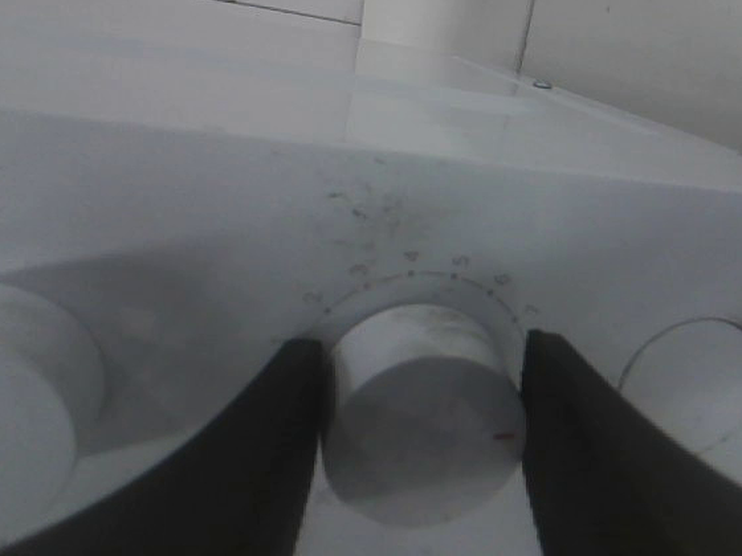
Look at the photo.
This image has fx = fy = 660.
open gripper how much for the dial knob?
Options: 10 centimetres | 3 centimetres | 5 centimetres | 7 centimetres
3 centimetres

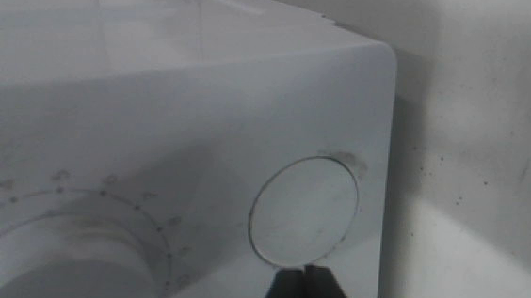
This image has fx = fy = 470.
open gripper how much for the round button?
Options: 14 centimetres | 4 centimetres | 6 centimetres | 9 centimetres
4 centimetres

